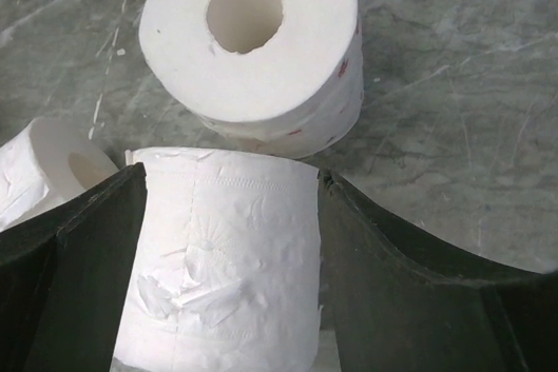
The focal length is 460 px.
**Question:** Sideways distance, fingertips to the rose-dotted paper towel roll at [251, 37] in cm? Reply in plain English.
**Answer:** Looks like 0.9 cm to the right.

**Question:** Still short of the rose-dotted paper towel roll at [251, 37] after the jaws advance 6 cm straight ahead? (yes/no)
**Answer:** yes

